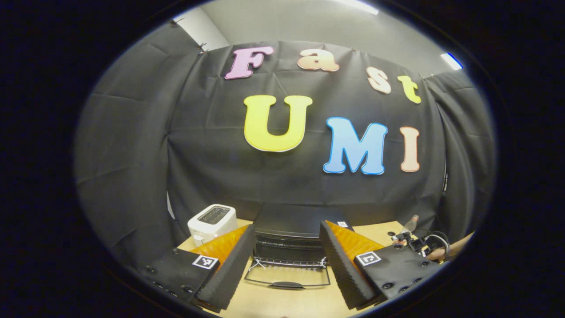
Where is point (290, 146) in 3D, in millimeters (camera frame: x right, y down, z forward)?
(38, -68, 691)

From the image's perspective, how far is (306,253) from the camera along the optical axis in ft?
1.461

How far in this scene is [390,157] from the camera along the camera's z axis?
2.131 feet

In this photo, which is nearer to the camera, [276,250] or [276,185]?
[276,250]

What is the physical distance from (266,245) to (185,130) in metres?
0.826

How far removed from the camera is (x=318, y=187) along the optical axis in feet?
2.305

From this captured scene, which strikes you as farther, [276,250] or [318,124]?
[318,124]

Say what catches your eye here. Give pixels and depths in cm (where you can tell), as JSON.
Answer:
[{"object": "table", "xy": [283, 303]}, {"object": "electric oven", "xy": [289, 234], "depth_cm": 37.4}]

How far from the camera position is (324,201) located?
0.701 m

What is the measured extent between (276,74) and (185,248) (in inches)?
43.47

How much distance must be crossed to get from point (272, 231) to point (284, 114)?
605 millimetres

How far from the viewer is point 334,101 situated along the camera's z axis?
0.658 meters

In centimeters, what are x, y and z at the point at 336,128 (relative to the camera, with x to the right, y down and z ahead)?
(27.2, -17.8, 66.7)

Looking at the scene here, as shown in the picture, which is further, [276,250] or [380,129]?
[380,129]

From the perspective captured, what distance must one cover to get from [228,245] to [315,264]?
1.583ft

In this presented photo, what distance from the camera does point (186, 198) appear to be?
722mm

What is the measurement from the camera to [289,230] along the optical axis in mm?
398

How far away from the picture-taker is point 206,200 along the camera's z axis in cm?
75.9
